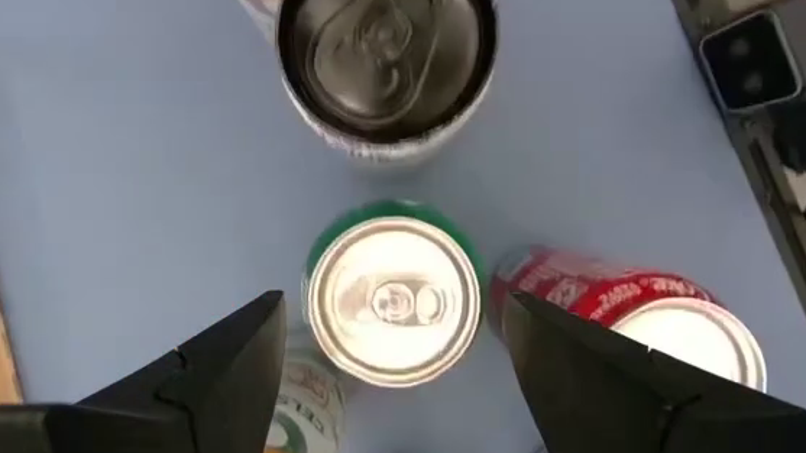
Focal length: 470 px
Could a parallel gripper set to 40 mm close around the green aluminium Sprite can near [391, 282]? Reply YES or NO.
NO
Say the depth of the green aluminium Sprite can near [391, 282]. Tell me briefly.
Estimated at 150 mm.
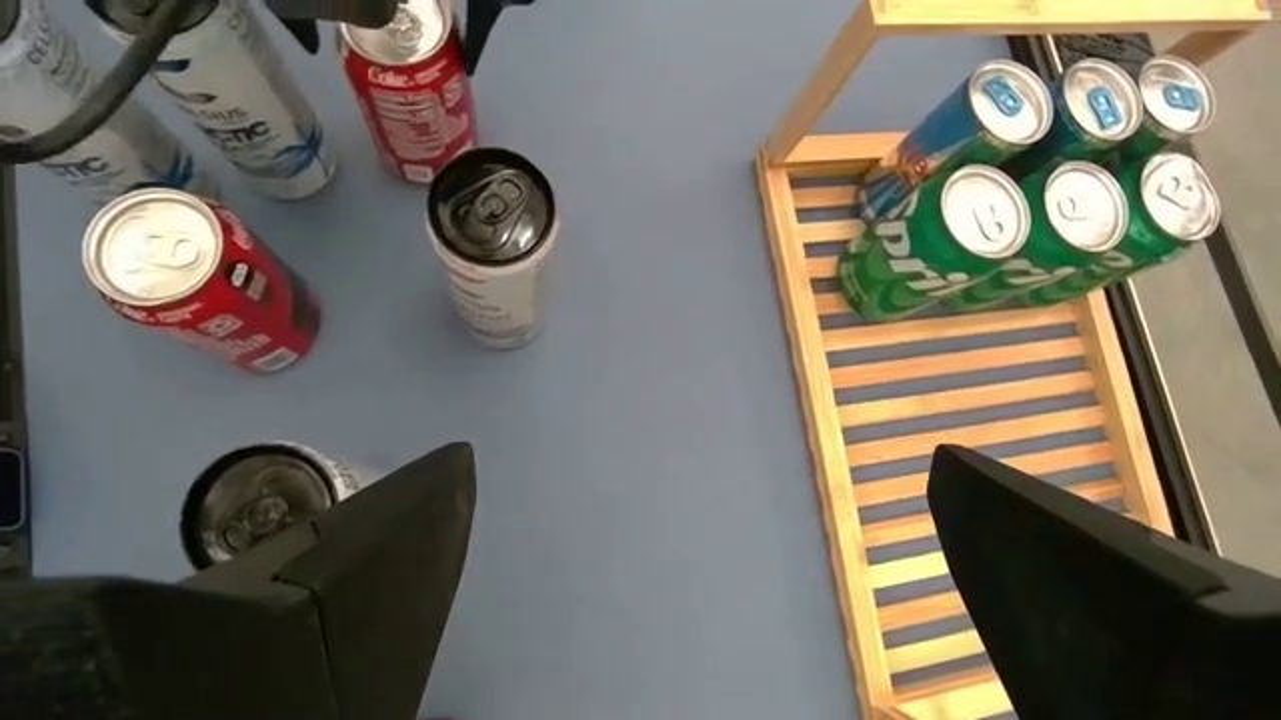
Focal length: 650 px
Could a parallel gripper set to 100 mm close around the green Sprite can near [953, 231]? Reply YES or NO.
YES
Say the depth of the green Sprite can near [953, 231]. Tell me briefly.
Estimated at 345 mm.
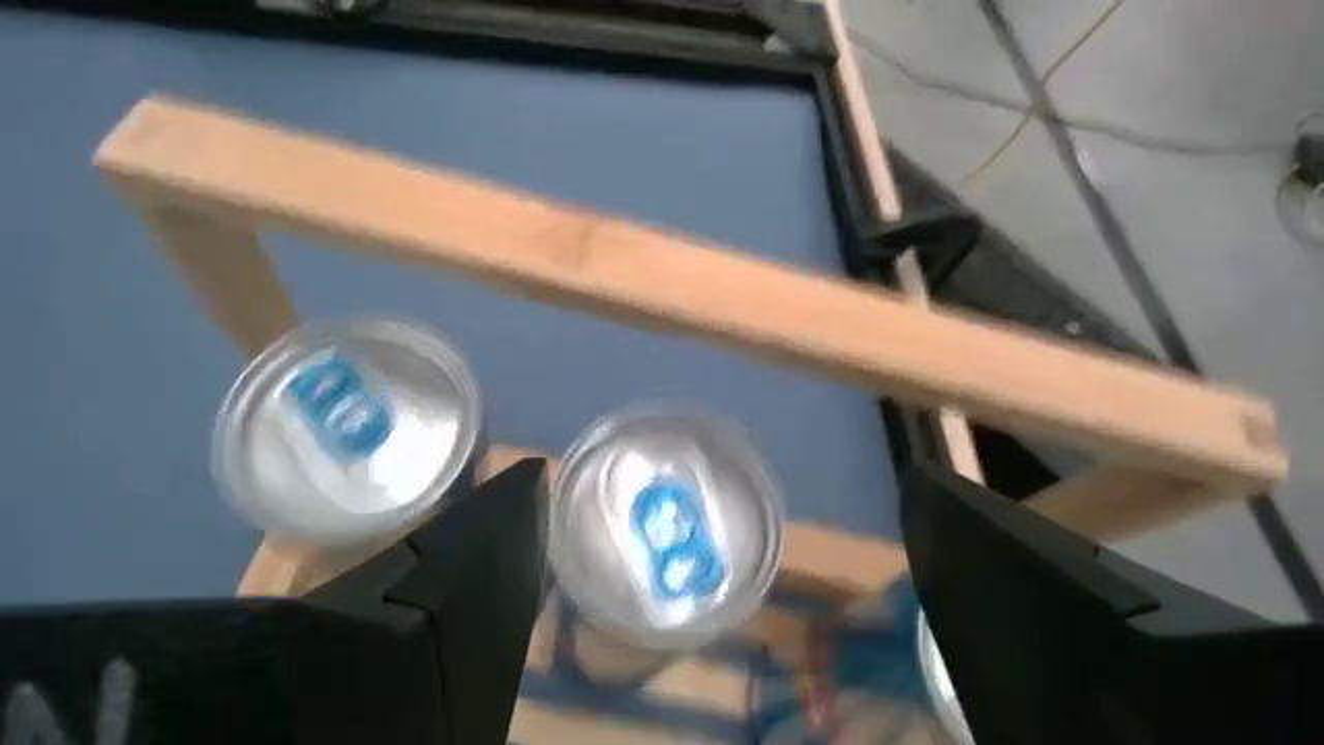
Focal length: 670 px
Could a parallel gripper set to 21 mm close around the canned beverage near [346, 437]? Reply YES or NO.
NO
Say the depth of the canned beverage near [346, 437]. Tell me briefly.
Estimated at 134 mm.
